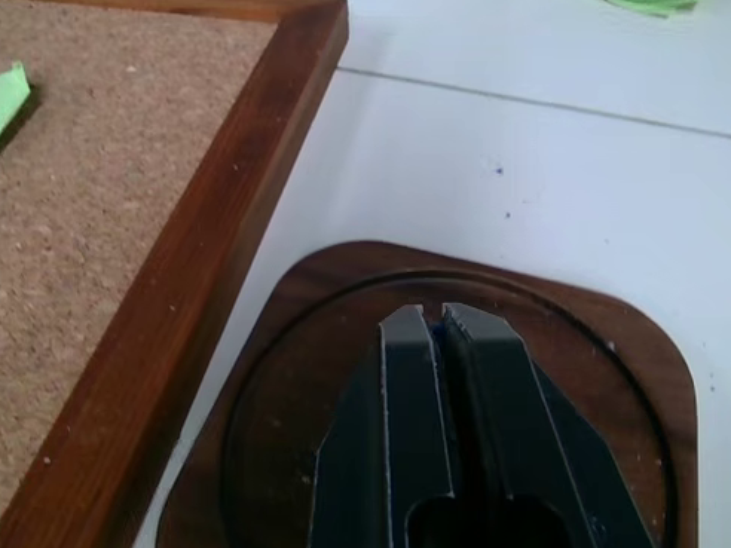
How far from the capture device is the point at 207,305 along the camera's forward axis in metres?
0.126

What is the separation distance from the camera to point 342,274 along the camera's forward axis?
0.132 meters

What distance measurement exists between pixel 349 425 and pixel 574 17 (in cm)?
20.6

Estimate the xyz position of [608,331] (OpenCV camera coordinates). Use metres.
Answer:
(0.053, 0.013, 0.128)

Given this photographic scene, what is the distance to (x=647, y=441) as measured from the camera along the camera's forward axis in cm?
11.5

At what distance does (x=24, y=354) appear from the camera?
12.0 cm

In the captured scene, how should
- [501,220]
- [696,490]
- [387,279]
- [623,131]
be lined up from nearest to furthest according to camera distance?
[696,490]
[387,279]
[501,220]
[623,131]

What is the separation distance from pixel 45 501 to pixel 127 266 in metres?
0.055

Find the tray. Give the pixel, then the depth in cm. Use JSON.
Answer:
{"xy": [629, 373], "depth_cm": 12.3}

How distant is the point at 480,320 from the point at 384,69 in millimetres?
133

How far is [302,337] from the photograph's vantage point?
0.122 meters

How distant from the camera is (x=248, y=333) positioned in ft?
0.413

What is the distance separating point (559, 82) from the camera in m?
0.196

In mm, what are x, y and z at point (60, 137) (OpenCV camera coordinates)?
(-87, -39, 164)

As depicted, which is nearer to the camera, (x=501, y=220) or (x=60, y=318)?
(x=60, y=318)

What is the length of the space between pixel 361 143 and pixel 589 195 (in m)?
0.065

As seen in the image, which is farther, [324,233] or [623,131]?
[623,131]

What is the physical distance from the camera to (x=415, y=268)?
0.136m
